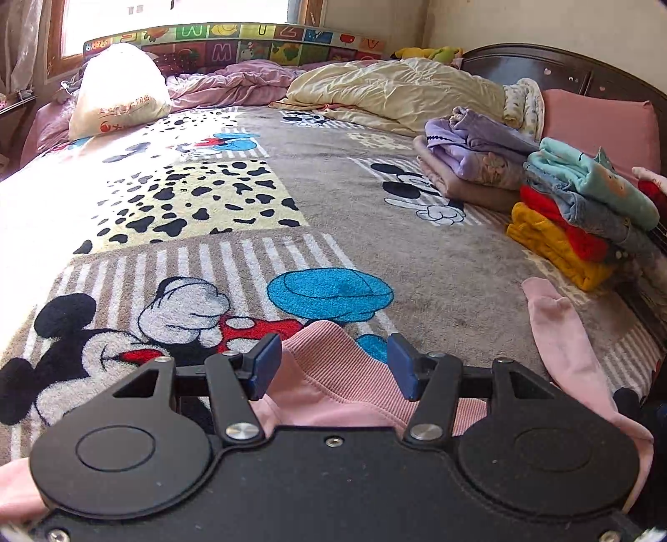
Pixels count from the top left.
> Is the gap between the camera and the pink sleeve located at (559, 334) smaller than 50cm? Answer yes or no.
yes
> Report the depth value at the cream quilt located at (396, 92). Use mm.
877mm
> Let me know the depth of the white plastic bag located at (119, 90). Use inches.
28.2in
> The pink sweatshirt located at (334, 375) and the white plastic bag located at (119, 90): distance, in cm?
110.7cm
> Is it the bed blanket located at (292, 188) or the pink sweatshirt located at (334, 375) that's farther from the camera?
the bed blanket
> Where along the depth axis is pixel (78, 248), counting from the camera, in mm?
283mm
